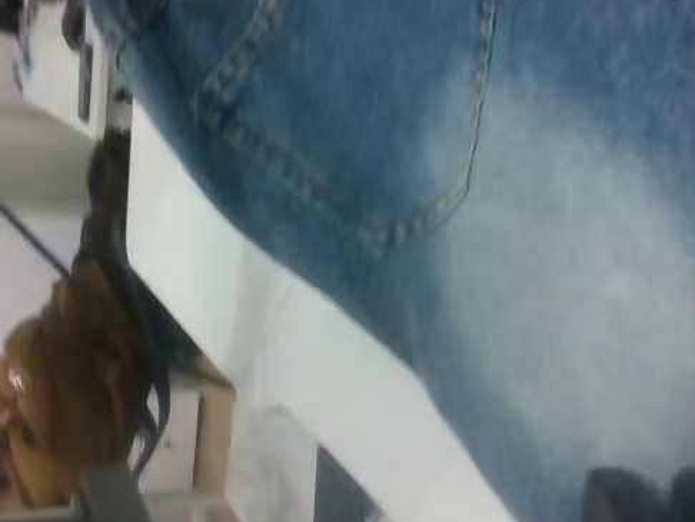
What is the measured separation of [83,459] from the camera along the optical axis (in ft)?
7.441

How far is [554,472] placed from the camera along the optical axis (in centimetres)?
27.5

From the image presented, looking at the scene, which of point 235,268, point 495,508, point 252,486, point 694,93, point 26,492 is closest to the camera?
point 694,93

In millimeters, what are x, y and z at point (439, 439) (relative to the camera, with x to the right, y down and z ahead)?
(39, 75, 366)

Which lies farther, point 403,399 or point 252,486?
point 252,486

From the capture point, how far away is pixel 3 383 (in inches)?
93.05

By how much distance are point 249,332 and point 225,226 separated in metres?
0.094

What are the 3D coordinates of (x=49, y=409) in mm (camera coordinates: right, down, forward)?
(-773, 386, 2225)

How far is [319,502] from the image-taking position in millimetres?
1338

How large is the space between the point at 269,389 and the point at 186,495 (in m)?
1.537

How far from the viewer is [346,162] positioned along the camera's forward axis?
14.89 inches

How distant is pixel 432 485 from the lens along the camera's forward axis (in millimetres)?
368

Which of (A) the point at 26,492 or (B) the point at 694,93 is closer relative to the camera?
(B) the point at 694,93

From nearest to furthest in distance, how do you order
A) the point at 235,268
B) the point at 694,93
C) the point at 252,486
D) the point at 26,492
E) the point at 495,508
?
1. the point at 694,93
2. the point at 495,508
3. the point at 235,268
4. the point at 252,486
5. the point at 26,492

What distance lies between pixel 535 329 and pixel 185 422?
4.345 meters

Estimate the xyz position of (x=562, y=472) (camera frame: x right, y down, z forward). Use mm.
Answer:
(67, 66, 272)

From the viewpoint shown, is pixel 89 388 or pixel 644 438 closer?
pixel 644 438

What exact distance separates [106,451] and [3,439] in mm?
301

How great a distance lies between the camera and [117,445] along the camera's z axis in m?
2.364

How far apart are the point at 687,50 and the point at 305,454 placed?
1.263 meters

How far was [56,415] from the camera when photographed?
2.231 m

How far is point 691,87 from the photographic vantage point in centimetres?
23.2

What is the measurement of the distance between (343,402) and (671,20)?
265mm
